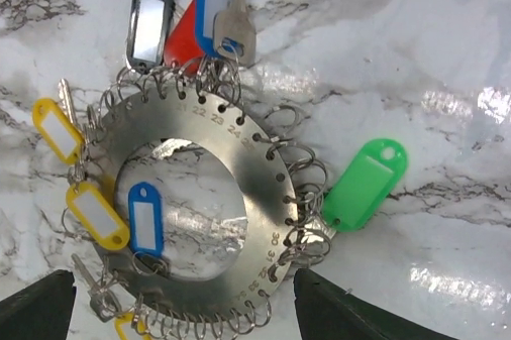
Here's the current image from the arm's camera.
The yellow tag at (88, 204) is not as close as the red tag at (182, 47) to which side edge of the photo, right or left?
Right
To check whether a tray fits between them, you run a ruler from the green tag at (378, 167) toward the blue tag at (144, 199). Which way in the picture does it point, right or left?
Left
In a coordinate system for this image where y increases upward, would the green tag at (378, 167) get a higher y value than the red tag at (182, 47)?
No
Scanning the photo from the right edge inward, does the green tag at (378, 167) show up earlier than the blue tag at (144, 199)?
Yes
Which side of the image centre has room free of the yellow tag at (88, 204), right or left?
Right
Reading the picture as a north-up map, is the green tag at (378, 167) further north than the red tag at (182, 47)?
No
